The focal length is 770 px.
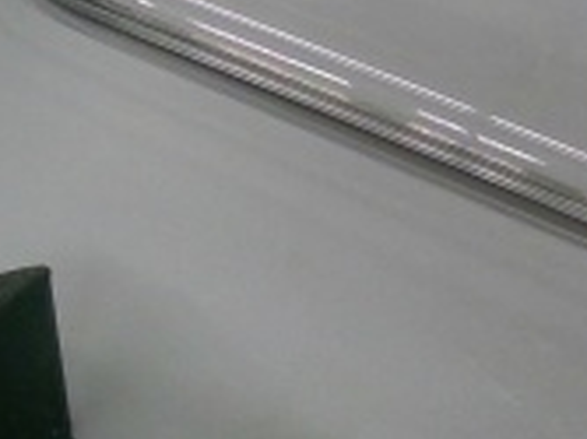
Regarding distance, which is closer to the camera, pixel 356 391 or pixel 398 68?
pixel 356 391

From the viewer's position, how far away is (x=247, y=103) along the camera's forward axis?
0.17 metres

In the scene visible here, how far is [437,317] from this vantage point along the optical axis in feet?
0.47

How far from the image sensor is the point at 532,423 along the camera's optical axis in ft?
0.43

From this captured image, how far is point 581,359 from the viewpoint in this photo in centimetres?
13.5

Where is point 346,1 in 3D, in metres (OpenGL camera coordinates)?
(0.012, 0.050, -0.175)

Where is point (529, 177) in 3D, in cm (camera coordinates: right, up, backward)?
(4.8, 0.9, -15.1)

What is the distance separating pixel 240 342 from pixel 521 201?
2.43 inches

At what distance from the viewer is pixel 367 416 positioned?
136 mm

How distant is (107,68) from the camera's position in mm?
176

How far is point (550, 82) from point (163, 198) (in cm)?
8.5

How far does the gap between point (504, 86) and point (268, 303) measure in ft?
0.22

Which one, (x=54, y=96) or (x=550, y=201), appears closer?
(x=550, y=201)

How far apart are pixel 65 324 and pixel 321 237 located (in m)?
0.05

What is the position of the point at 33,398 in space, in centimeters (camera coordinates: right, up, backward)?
(-3.2, -2.2, -9.7)

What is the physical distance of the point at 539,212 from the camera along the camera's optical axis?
149 millimetres

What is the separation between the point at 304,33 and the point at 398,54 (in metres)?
0.02

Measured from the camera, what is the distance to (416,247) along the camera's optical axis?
0.15m

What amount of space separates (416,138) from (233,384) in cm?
6.2

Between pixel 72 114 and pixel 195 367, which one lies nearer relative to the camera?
pixel 195 367

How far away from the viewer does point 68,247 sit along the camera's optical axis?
0.16m
